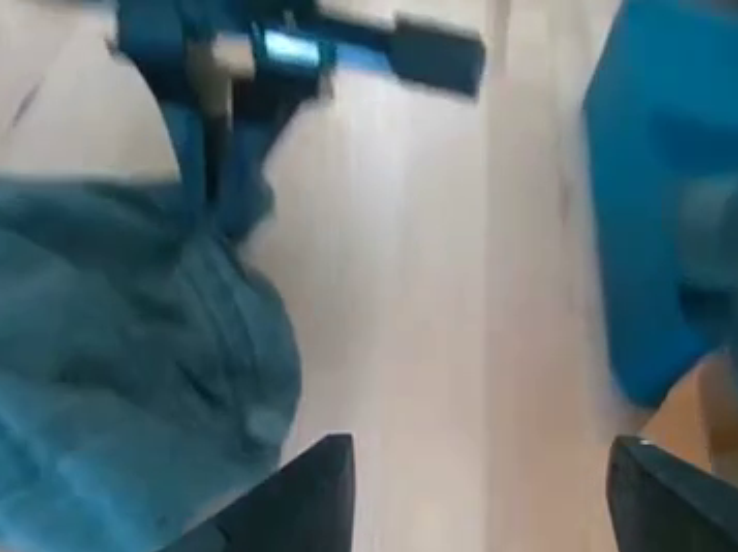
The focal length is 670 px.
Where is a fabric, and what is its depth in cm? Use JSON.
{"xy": [25, 373], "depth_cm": 21.8}
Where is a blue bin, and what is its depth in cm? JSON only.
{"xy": [710, 81], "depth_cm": 43.3}
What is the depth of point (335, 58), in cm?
23.7
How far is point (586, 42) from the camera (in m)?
0.47
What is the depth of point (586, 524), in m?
0.30
